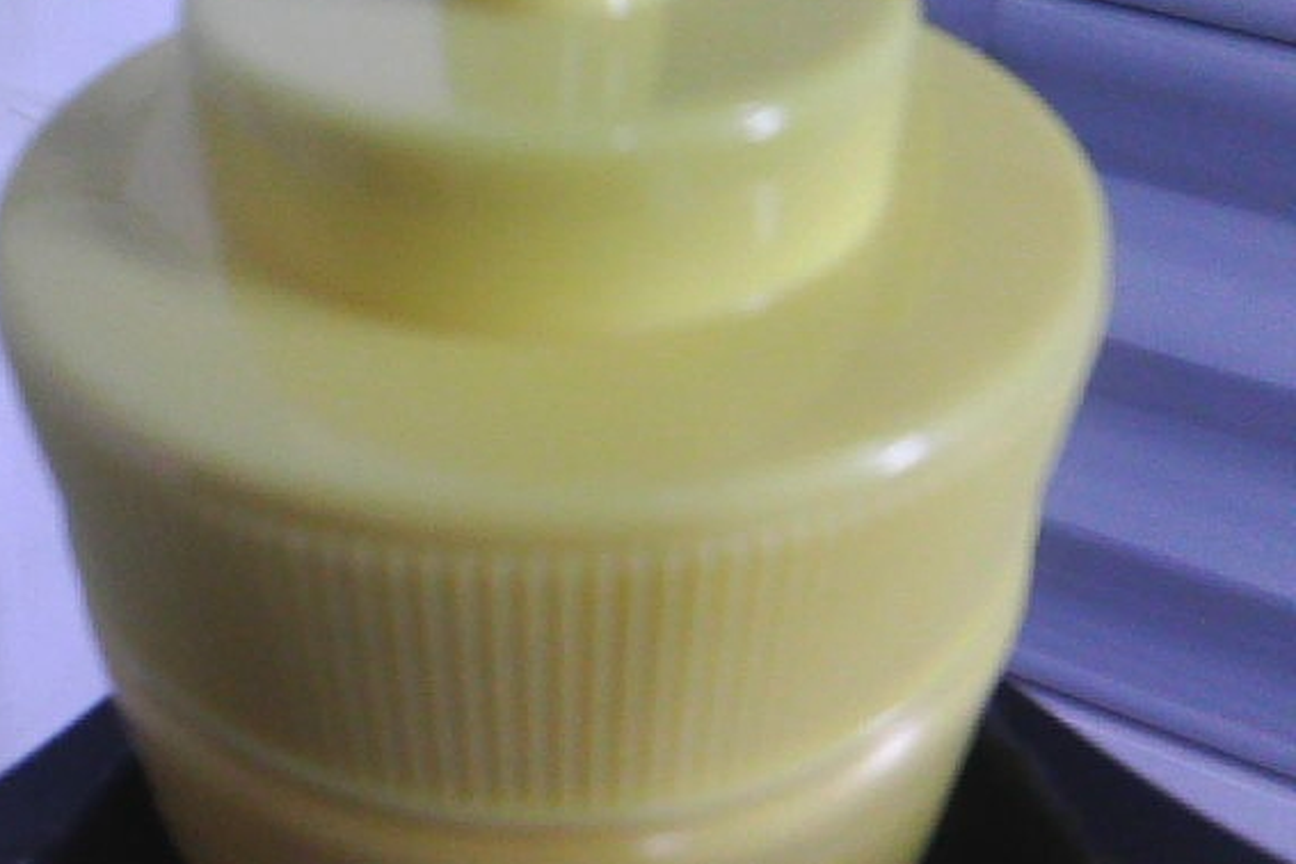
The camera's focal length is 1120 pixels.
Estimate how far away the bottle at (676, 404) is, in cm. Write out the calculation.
True size ≈ 5.4 cm
Edges: (28, 404), (1073, 404)
Size in pixels = 1073 - 28 = 1045 px
Distance = focal length × true size / size in pixels = 1120 × 5.4 / 1045 = 5.8 cm
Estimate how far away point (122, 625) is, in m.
0.061
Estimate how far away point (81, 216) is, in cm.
6.1
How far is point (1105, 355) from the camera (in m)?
0.855
